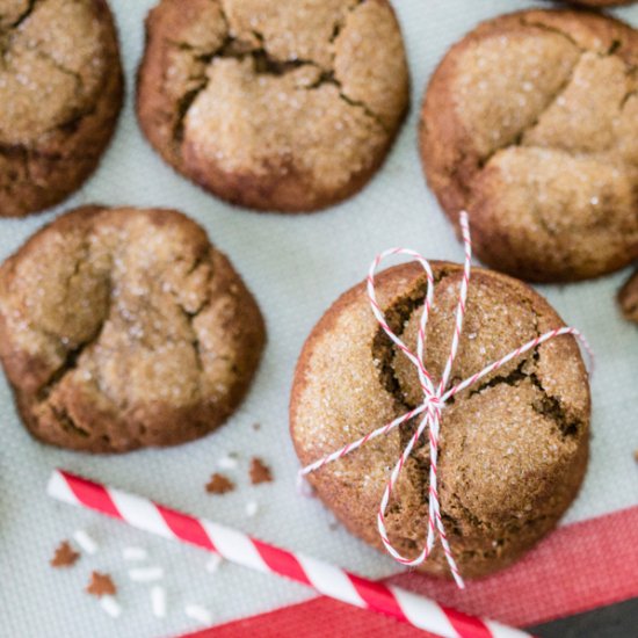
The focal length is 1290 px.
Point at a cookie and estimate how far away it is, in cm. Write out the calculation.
Pixel: (478, 427)
Edges: (318, 323), (566, 506)
Apparent size = √((566 − 318)² + (506 − 323)²) = 308 px
True size ≈ 7.1 cm
Depth = focal length × true size / apparent size = 1290 × 7.1 / 308 = 29.7 cm
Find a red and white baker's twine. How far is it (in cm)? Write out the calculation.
Pixel: (432, 399)
Edges: (397, 559), (463, 211)
Apparent size = √((463 − 397)² + (559 − 211)²) = 354 px
True size ≈ 7.9 cm
Depth = focal length × true size / apparent size = 1290 × 7.9 / 354 = 28.8 cm
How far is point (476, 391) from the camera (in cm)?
29.5
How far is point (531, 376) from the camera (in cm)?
29.6
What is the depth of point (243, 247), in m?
0.36
